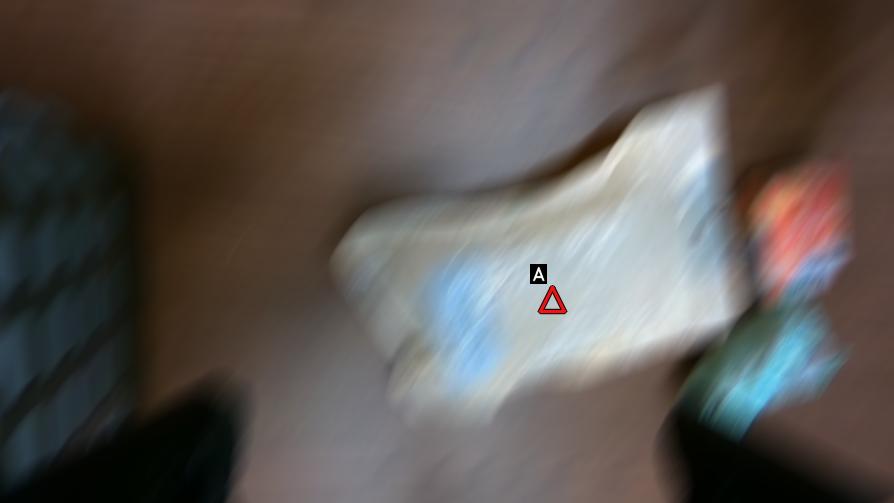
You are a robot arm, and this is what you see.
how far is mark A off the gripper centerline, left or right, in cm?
right: 6.2
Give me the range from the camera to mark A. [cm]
26.8
